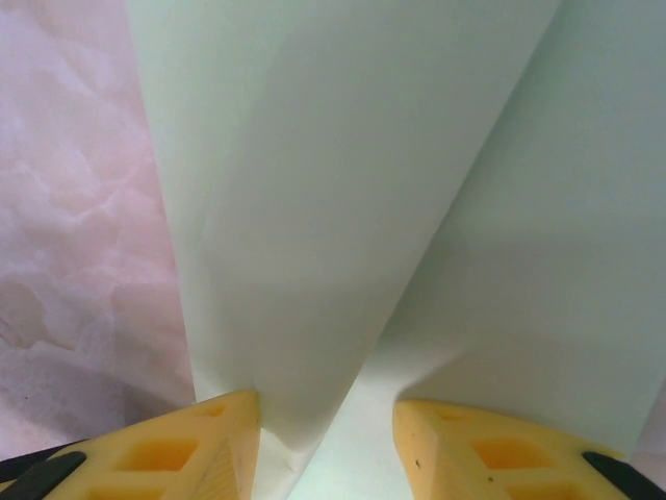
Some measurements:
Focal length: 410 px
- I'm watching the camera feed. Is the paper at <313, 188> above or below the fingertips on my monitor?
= above
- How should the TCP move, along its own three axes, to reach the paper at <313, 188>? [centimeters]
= 0 left, 5 up, 0 forward
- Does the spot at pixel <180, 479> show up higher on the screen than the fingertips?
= no
